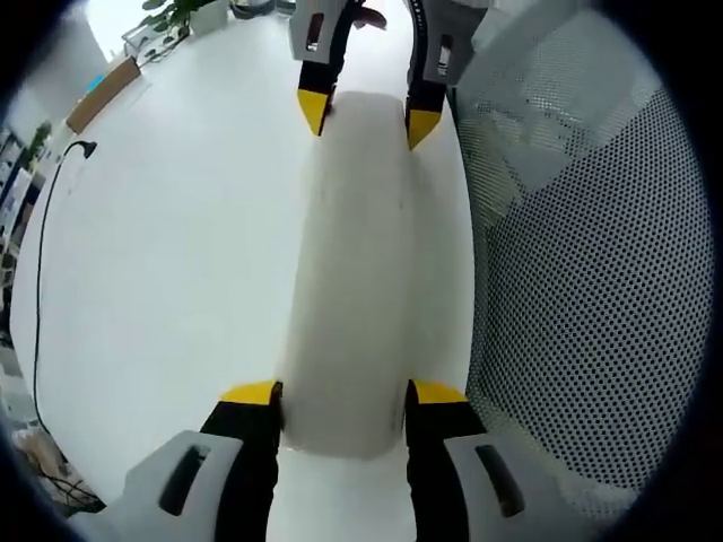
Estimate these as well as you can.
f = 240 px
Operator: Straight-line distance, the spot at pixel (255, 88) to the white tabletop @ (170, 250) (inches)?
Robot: My estimate is 8.1 inches.
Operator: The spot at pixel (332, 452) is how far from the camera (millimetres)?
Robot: Somewhere near 77 millimetres.
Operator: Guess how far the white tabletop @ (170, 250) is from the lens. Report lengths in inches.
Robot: The camera is 5.5 inches from the white tabletop @ (170, 250).
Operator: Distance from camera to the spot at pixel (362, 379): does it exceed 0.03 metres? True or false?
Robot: true
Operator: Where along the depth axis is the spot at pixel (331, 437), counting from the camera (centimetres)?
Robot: It's 7.8 centimetres away.
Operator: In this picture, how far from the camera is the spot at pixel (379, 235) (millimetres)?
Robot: Around 103 millimetres.
